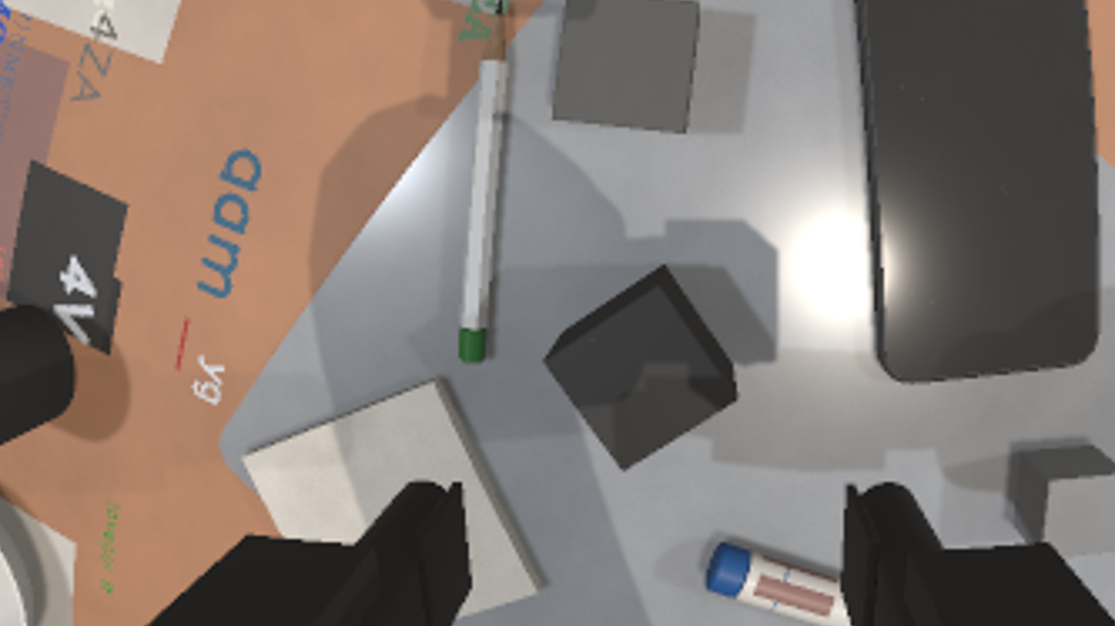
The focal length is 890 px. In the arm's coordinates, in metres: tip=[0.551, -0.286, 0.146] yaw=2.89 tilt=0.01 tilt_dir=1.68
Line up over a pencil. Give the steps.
Pencil: pixel (483, 195)
Where the gripper would land: (666, 417)
Error right in the image ≈ -0.057 m
Error up in the image ≈ 0.060 m
Image right, in the arm's axes = (cos(yaw), sin(yaw)) = (cos(2.89), sin(2.89)) = (-0.969, 0.249)
Image up, in the arm's axes = (-sin(yaw), cos(yaw)) = (-0.249, -0.969)
Move = error right * image right + error up * image up = -0.057 * (-0.969, 0.249) + 0.060 * (-0.249, -0.969) = (0.040, -0.072) m
New position = tip + move = (0.551, -0.286) + (0.040, -0.072) = (0.591, -0.358) m
Length of the move = sqrt(0.040^2 + (-0.072)^2) = 0.082 m
Lined up to begin with (within 0.02 m)? 0.082 >= 0.02, so no
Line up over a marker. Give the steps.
Marker: pixel (778, 587)
Where the gripper would land: (666, 417)
Error right in the image ≈ 0.035 m
Error up in the image ≈ -0.067 m
Image right, in the arm's axes = (cos(yaw), sin(yaw)) = (cos(2.89), sin(2.89)) = (-0.969, 0.249)
Image up, in the arm's axes = (-sin(yaw), cos(yaw)) = (-0.249, -0.969)
Move = error right * image right + error up * image up = 0.035 * (-0.969, 0.249) + (-0.067) * (-0.249, -0.969) = (-0.017, 0.074) m
New position = tip + move = (0.551, -0.286) + (-0.017, 0.074) = (0.534, -0.212) m
Length of the move = sqrt((-0.017)^2 + 0.074^2) = 0.076 m
Lined up to begin with (within 0.02 m)? 0.076 >= 0.02, so no
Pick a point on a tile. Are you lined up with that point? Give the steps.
Tile: pixel (373, 463)
Where the gripper would land: (666, 417)
Error right in the image ≈ -0.100 m
Error up in the image ≈ -0.029 m
Image right, in the arm's axes = (cos(yaw), sin(yaw)) = (cos(2.89), sin(2.89)) = (-0.969, 0.249)
Image up, in the arm's axes = (-sin(yaw), cos(yaw)) = (-0.249, -0.969)
Move = error right * image right + error up * image up = -0.100 * (-0.969, 0.249) + (-0.029) * (-0.249, -0.969) = (0.104, 0.003) m
New position = tip + move = (0.551, -0.286) + (0.104, 0.003) = (0.655, -0.283) m
Length of the move = sqrt(0.104^2 + 0.003^2) = 0.104 m
Lined up (within 0.02 m)? 0.104 >= 0.02, so no
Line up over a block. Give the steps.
Block: pixel (644, 369)
Where the gripper would land: (666, 417)
Error right in the image ≈ -0.005 m
Error up in the image ≈ 0.013 m
Image right, in the arm's axes = (cos(yaw), sin(yaw)) = (cos(2.89), sin(2.89)) = (-0.969, 0.249)
Image up, in the arm's axes = (-sin(yaw), cos(yaw)) = (-0.249, -0.969)
Move = error right * image right + error up * image up = -0.005 * (-0.969, 0.249) + 0.013 * (-0.249, -0.969) = (0.002, -0.014) m
New position = tip + move = (0.551, -0.286) + (0.002, -0.014) = (0.553, -0.300) m
Length of the move = sqrt(0.002^2 + (-0.014)^2) = 0.014 m
Lined up to begin with (within 0.02 m)? 0.014 < 0.02, so yes
